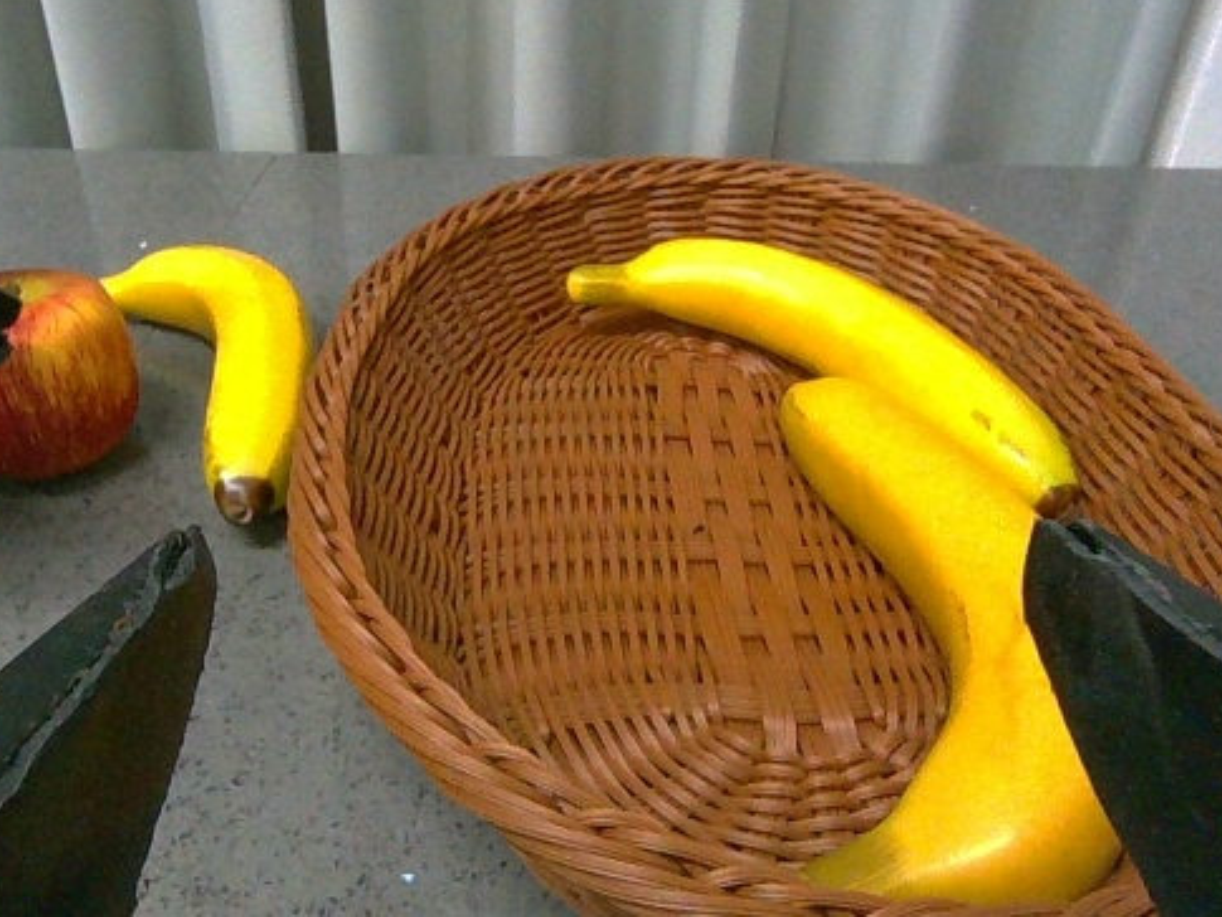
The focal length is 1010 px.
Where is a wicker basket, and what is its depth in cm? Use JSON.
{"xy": [575, 578], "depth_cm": 29.9}
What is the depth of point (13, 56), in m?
0.649
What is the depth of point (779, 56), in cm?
64.7
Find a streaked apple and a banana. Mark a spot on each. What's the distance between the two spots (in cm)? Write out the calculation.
Streaked apple: pixel (49, 411), depth ≈ 33.3 cm
Banana: pixel (217, 293), depth ≈ 40.5 cm
Gap in the image plane ≈ 5.5 cm
Depth gap = 40.5 - 33.3 = 7.2 cm
Straight-line distance = √(gap in the image plane² + depth gap²) = √(5.5² + 7.2²) = 9.1 cm
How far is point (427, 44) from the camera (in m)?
0.649
